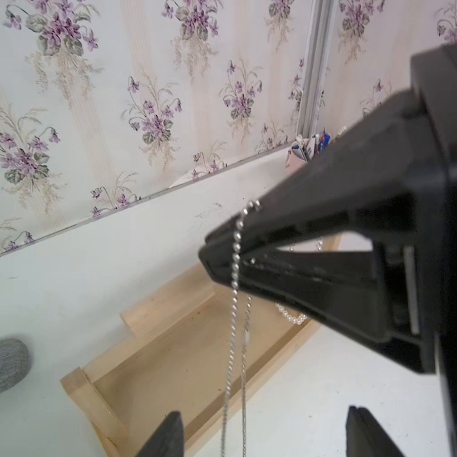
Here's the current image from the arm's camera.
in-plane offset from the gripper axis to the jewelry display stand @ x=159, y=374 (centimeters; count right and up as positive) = (-14.6, -22.9)
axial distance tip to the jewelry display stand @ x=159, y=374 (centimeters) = 22.7
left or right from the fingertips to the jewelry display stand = left
